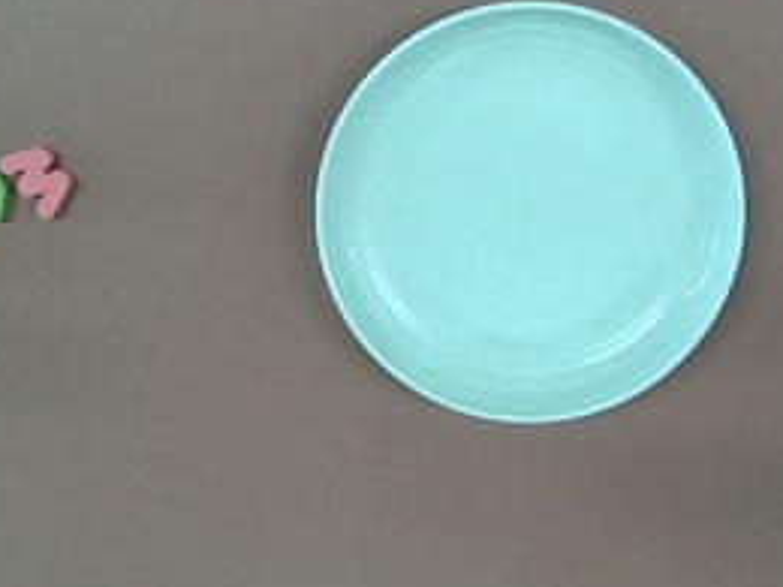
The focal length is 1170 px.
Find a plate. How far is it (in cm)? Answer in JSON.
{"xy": [531, 173], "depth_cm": 55.3}
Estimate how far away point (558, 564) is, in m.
0.61
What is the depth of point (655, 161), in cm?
54.9
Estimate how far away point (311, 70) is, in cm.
54.9
